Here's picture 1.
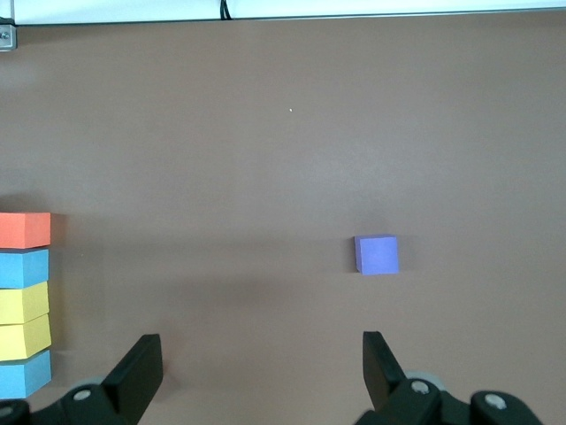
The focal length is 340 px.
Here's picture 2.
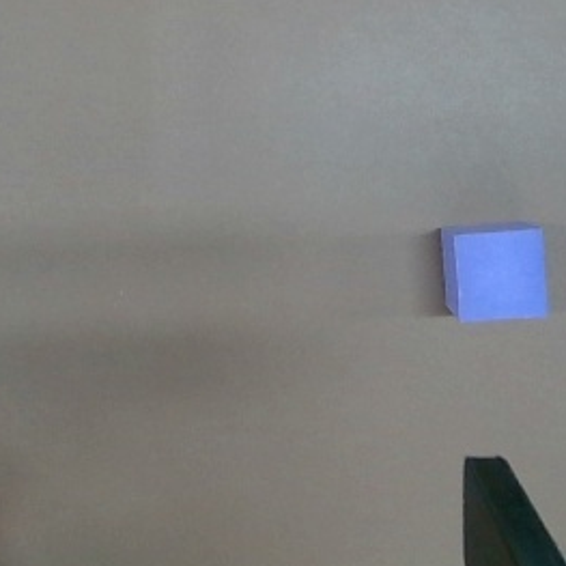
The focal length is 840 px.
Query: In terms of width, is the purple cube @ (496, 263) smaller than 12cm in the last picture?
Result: Yes.
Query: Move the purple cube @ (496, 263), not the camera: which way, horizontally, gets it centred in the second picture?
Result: Left.
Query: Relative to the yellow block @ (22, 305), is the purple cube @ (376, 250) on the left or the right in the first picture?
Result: Right.
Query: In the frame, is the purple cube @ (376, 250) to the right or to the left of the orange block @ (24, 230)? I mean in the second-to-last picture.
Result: Right.
